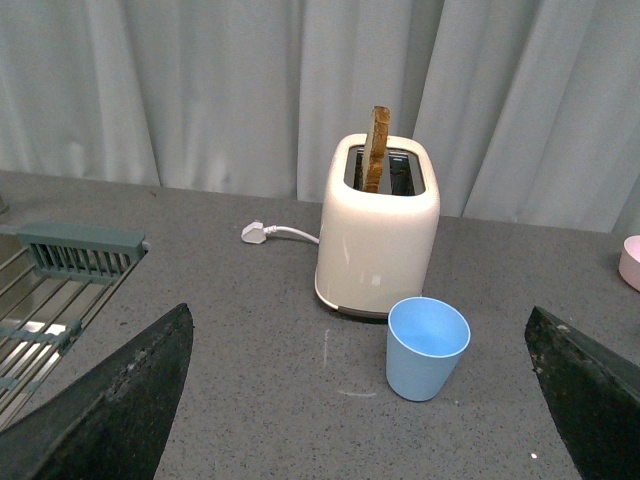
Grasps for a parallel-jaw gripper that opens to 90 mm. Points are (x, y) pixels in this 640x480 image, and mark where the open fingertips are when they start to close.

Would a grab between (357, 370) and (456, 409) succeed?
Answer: No

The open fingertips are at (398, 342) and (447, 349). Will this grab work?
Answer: No

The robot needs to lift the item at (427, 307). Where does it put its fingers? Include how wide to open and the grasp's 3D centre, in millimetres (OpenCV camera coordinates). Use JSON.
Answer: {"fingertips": [[378, 330], [469, 361]], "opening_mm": 90, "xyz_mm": [102, 99, 394]}

